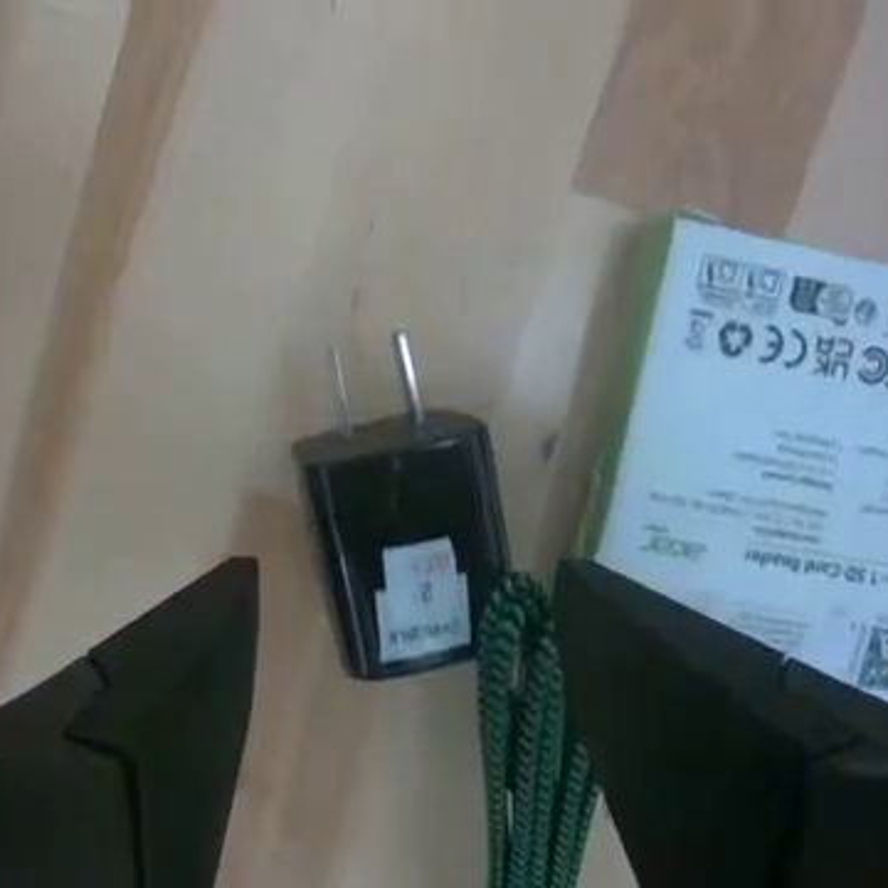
- how far forward must the claw go to be level with the metal prong at (398, 341)
I need it in cm. No need to be exact. Digits only.
= 6
